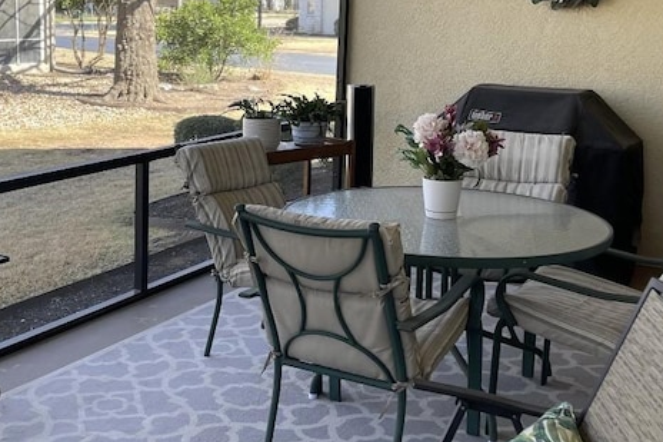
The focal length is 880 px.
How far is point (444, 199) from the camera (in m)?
3.379
